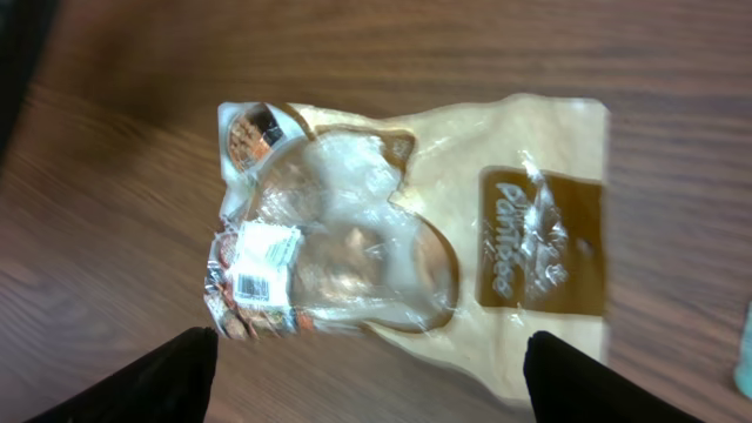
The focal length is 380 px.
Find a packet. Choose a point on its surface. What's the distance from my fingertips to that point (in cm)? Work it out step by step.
Where the fingertips would meet: pixel (371, 349), depth ≈ 9.5 cm
Packet: pixel (411, 229), depth ≈ 22.9 cm
Ahead = object depth − fingertip depth = 22.9 − 9.5 = 13.4 cm
Right of the fingertips ≈ 2.4 cm
Down from the fingertips ≈ -2.3 cm
Distance = √(ahead² + right² + down²) = √(13.4² + 2.4² + (-2.3)²) = 13.8 cm
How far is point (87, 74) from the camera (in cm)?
35.5
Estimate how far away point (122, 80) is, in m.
0.337
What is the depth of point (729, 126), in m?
0.184
